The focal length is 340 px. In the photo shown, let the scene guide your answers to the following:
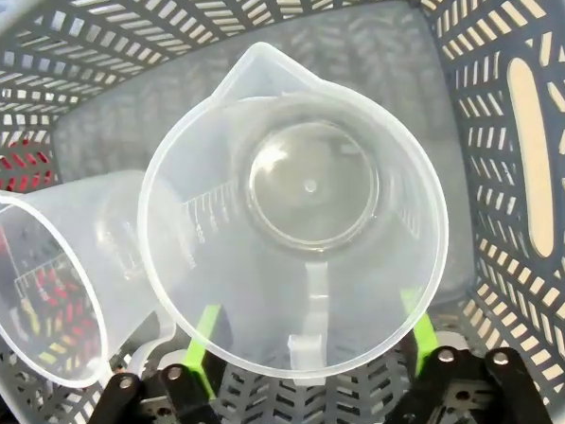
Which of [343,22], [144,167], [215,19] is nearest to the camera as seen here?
[215,19]

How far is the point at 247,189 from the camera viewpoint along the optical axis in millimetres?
212

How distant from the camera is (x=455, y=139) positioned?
0.189 metres

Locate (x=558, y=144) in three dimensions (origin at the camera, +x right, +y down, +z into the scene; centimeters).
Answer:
(9.9, -2.4, 9.3)

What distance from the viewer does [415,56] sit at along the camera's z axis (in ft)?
0.593

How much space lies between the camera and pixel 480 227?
0.187 meters

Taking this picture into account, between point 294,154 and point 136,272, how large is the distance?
0.112 m

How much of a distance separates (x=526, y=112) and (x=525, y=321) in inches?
4.09

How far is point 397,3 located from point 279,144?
0.381 ft

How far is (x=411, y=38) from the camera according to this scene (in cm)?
17.8

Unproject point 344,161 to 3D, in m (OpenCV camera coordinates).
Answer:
(0.037, -0.030, 0.201)

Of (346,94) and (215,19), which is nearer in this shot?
(346,94)

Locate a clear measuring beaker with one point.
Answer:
[297,208]

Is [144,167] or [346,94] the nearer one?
[346,94]

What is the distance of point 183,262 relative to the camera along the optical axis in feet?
0.411

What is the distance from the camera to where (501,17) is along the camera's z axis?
0.101m

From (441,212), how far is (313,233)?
0.128 m

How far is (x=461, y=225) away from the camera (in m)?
0.200
